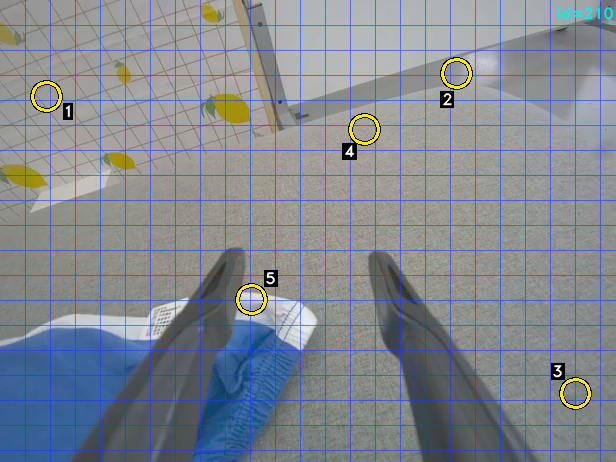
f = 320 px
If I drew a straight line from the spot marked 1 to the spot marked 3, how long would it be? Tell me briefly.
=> Best guess: 979 millimetres.
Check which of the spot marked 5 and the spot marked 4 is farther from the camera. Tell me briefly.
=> The spot marked 4, it's more distant.
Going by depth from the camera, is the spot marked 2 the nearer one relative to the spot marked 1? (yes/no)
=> no
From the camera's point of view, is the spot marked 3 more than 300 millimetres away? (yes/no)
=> no
